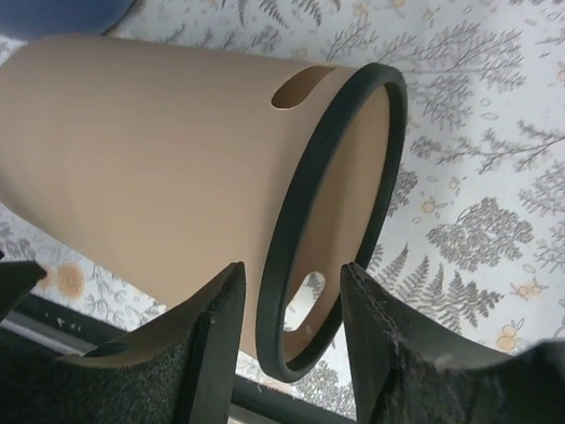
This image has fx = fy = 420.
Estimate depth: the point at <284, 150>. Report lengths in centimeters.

It's 17.3 cm away.

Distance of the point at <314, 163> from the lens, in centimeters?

The point at <314, 163> sits about 16.3 cm away.

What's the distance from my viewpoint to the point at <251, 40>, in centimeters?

I'd say 38.4 cm.

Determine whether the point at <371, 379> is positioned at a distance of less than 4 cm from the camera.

No

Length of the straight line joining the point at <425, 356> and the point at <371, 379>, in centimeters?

Straight line: 2.8 cm.

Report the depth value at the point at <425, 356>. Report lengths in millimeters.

Maybe 67 mm.

